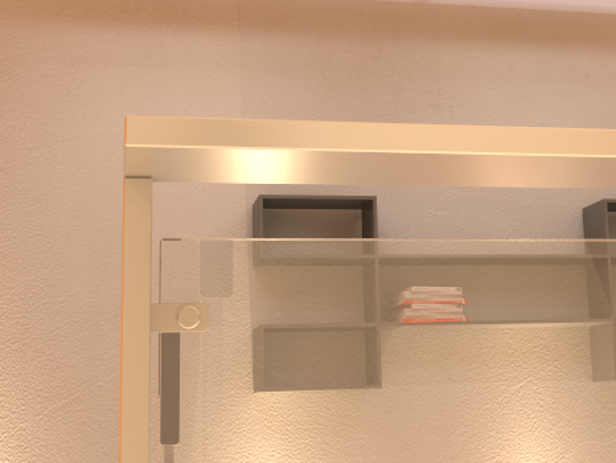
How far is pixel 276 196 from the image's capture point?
4.82 meters

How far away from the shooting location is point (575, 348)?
4.39ft

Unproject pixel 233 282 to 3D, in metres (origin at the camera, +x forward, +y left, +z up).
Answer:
(1.29, 0.08, -0.05)

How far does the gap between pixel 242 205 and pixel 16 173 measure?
3.02 ft

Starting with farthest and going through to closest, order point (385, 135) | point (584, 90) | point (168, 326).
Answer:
point (584, 90)
point (168, 326)
point (385, 135)

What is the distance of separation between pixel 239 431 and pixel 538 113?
14.1 ft

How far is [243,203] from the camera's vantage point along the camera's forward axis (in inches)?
199

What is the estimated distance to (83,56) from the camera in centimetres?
504

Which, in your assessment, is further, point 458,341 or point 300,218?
point 300,218

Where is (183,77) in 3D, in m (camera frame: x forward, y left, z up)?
(5.09, 0.53, 0.66)

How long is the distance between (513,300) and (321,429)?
262 mm

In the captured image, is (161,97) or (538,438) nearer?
(538,438)

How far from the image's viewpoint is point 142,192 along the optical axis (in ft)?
4.10

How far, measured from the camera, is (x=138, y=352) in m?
1.23

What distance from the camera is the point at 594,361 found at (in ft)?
4.39

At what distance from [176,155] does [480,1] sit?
4424 millimetres

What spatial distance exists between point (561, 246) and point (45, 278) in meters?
3.78

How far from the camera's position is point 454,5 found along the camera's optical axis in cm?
534

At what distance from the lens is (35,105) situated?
498cm

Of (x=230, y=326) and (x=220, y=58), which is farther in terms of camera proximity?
(x=220, y=58)

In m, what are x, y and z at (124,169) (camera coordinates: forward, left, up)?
(1.22, 0.18, 0.06)

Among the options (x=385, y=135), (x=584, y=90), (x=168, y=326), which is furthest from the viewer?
(x=584, y=90)

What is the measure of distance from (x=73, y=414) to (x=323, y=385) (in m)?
3.70
